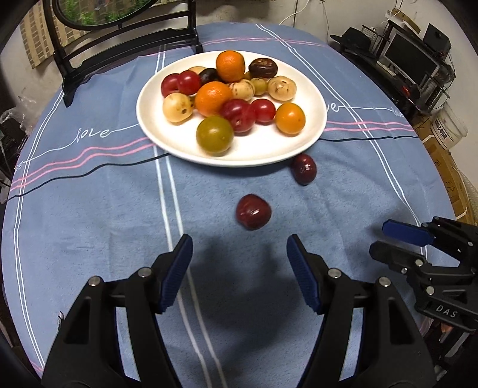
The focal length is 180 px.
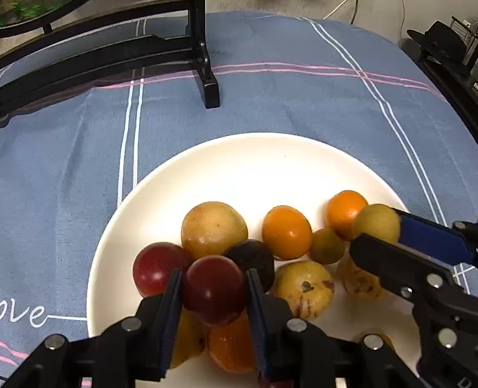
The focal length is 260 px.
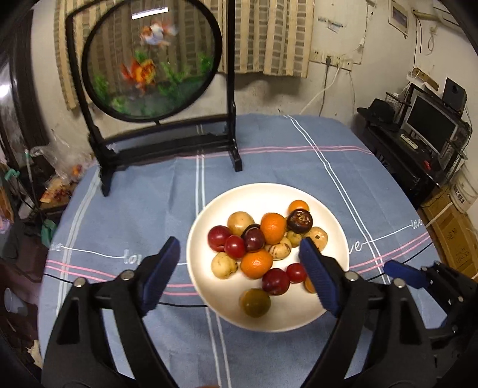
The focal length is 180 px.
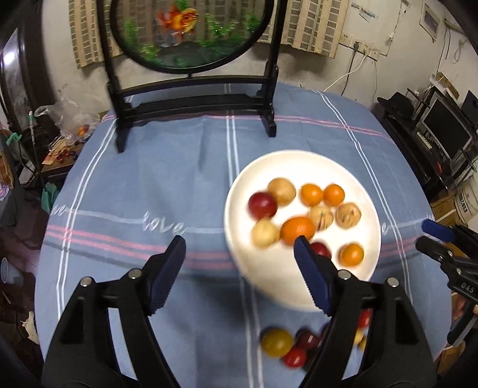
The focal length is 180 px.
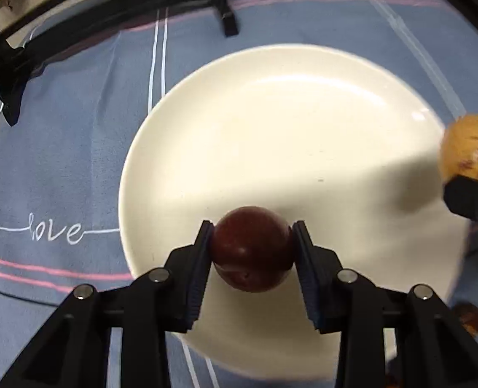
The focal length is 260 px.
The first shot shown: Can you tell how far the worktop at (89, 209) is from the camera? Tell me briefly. Somewhere near 15.8 cm.
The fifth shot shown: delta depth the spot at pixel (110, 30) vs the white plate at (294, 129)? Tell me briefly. 8.8 cm behind.
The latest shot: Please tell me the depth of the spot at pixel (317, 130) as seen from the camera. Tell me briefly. Estimated at 19.8 cm.
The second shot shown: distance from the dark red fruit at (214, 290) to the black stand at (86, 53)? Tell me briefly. Close to 29.9 cm.
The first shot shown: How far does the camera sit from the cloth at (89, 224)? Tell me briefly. About 15.0 cm from the camera.
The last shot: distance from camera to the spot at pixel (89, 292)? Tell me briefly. 6.9 cm.
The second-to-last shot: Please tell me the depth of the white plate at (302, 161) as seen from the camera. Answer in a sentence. Its depth is about 30.9 cm.
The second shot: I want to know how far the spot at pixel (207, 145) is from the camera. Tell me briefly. 19.7 cm or so.
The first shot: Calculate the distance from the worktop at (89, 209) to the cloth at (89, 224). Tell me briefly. Roughly 1.9 cm.
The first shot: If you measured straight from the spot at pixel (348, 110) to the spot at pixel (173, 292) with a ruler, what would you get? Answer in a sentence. I get 34.3 cm.
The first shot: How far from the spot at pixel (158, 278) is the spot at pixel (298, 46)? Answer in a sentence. I'd say 53.2 cm.
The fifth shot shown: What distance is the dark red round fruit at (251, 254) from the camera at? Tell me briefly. Somewhere near 9.9 cm.
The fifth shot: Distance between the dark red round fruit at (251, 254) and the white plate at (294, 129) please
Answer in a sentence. My estimate is 13.1 cm.
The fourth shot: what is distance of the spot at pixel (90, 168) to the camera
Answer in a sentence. The camera is 28.7 cm from the spot at pixel (90, 168).
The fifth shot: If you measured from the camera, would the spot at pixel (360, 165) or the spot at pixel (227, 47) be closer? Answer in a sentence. The spot at pixel (360, 165) is nearer.
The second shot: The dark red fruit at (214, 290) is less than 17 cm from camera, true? yes
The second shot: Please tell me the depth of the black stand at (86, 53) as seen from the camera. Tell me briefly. Roughly 23.3 cm from the viewpoint.
